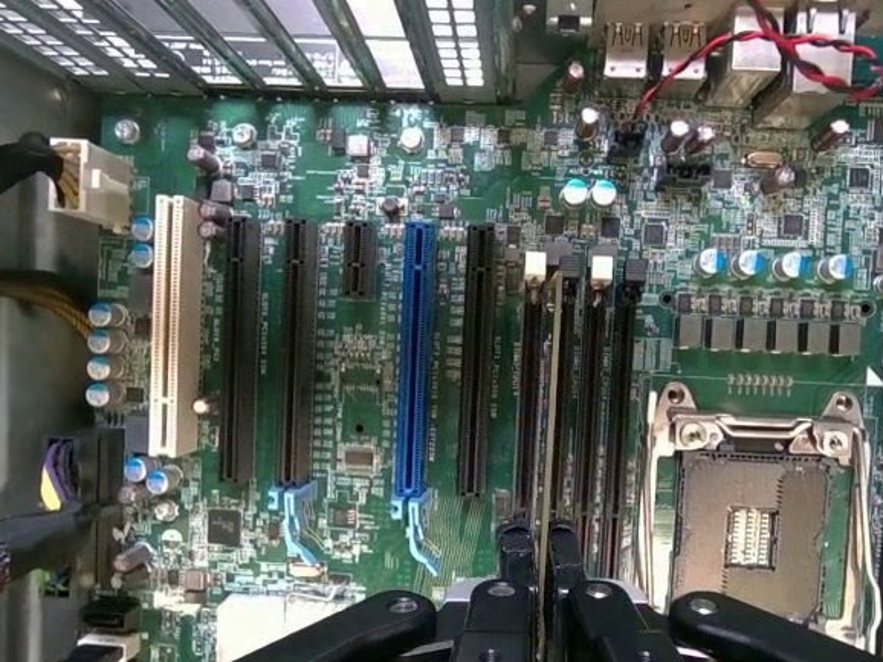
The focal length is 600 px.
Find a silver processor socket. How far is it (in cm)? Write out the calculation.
Position in the image: (755, 528)
Endpoints: (639, 509), (867, 521)
Size in pixels = √((867 − 639)² + (521 − 509)²) = 228 px
Actual size ≈ 7.7 cm
Distance from the camera = focal length × actual size ÷ size in pixels = 600 × 7.7 ÷ 228 = 20.3 cm
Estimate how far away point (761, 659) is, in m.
0.091
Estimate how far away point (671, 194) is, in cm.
20.1
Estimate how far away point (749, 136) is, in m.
0.199
